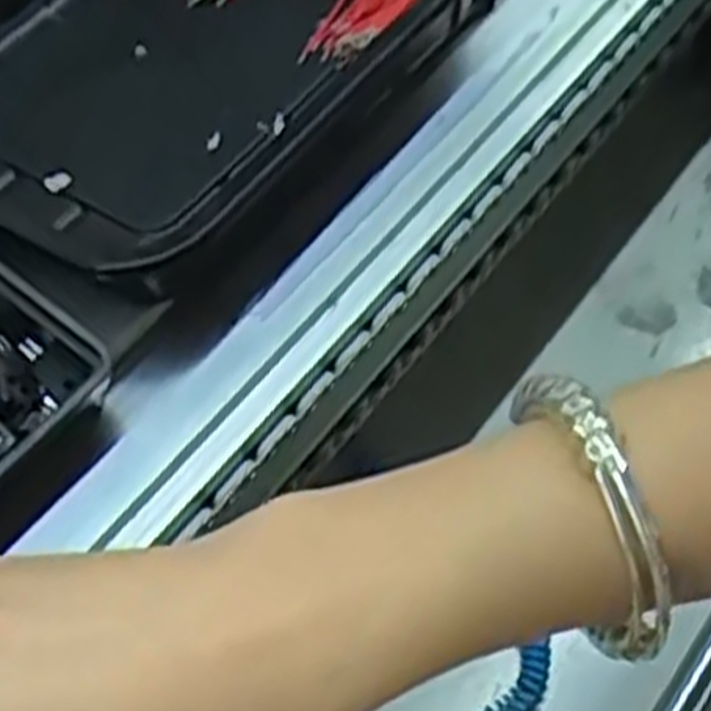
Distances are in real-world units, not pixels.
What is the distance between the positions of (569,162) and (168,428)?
7.55 inches

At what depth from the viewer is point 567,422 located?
0.796 ft

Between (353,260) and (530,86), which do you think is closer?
(353,260)

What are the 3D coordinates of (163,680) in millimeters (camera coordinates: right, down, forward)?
(-35, 59, 217)

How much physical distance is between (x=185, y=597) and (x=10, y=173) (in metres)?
0.224

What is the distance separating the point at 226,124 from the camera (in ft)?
1.356

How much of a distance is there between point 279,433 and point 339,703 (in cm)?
14.5

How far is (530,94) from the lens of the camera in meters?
0.424

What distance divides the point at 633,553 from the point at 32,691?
0.117 meters

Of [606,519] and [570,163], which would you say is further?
[570,163]

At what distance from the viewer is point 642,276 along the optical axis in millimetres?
516

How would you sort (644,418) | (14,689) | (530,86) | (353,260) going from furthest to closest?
(530,86) > (353,260) > (644,418) > (14,689)

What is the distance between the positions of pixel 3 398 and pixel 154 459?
0.054 meters

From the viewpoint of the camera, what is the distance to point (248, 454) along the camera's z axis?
0.350m

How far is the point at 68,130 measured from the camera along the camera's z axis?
0.410 m

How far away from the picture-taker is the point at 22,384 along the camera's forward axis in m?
0.331

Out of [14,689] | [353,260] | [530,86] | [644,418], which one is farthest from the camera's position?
[530,86]

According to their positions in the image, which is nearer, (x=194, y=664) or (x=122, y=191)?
(x=194, y=664)

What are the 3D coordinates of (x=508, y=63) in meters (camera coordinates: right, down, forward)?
(0.054, -0.103, 0.422)

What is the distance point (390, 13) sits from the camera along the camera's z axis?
1.416 feet

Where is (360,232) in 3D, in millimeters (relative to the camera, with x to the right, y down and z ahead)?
(2, -40, 387)

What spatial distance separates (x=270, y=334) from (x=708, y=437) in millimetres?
145

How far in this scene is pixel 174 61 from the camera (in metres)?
0.433
